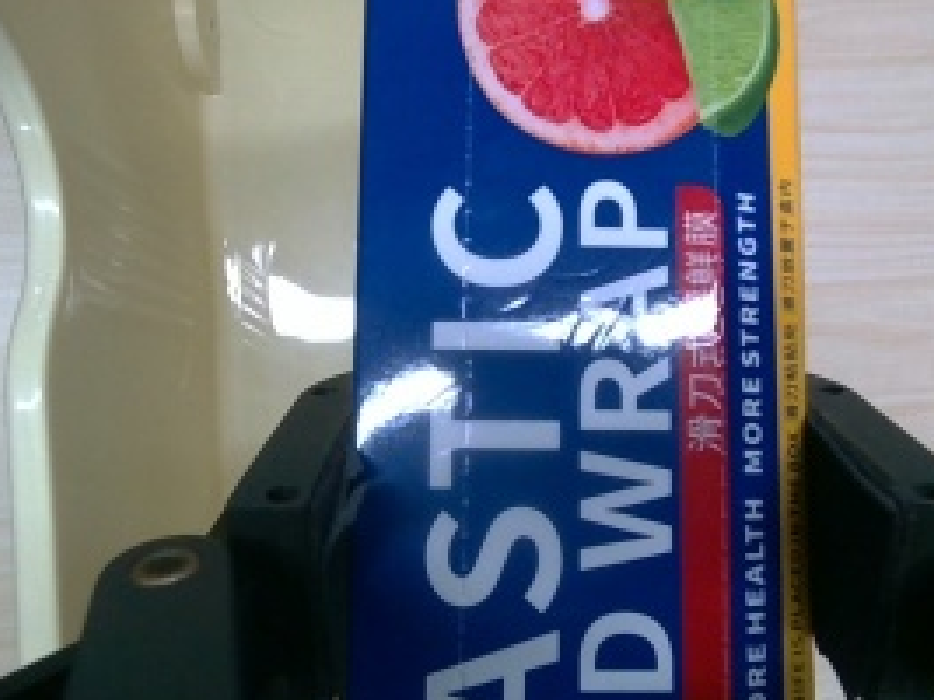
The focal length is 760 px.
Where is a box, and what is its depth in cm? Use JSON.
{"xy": [582, 649], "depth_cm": 8.1}
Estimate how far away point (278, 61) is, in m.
0.35
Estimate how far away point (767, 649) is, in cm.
8.2
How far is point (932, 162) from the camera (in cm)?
38.9
